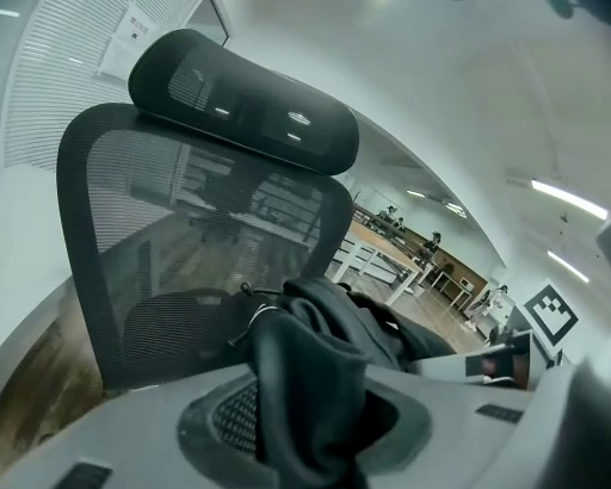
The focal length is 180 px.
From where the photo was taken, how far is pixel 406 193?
472.3 cm

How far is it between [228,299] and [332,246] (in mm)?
241

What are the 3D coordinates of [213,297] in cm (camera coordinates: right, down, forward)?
(-15.9, 8.8, 27.7)

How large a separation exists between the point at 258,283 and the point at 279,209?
14.2cm

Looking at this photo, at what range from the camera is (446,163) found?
244.1 centimetres

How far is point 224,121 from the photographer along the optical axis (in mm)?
222

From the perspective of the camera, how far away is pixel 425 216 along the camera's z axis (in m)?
5.19

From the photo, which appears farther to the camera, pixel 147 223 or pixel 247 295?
pixel 247 295

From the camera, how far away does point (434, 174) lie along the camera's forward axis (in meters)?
2.56

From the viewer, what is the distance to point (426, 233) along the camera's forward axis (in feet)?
16.80

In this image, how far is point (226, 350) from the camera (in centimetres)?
31.2

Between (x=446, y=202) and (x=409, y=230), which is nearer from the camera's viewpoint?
(x=446, y=202)

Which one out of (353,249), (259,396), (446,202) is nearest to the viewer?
(259,396)

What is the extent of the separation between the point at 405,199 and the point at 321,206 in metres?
5.39

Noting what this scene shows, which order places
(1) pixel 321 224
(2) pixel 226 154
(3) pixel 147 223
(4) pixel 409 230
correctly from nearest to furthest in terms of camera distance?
(3) pixel 147 223 → (2) pixel 226 154 → (1) pixel 321 224 → (4) pixel 409 230

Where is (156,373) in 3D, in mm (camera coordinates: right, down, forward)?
(-287, 240, 227)

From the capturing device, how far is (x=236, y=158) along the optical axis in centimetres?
25.2

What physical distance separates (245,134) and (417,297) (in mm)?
4283

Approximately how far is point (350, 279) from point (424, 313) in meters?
1.79

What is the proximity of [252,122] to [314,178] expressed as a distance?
0.14 metres

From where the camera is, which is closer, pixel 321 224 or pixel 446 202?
pixel 321 224

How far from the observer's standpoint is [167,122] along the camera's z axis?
18.2 centimetres

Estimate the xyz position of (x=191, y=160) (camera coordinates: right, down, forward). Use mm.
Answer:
(-155, -122, 217)
